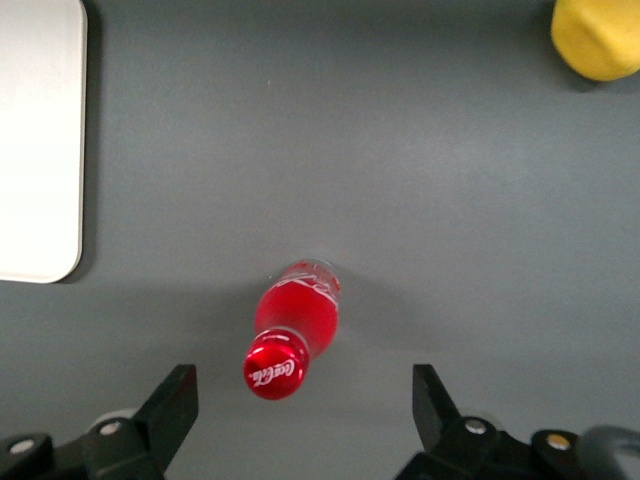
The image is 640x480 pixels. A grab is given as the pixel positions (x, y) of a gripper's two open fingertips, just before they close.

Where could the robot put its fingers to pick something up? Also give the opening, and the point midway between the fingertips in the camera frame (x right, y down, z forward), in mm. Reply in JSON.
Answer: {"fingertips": [[240, 316], [334, 352]], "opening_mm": 51, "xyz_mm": [-19, 48, 195]}

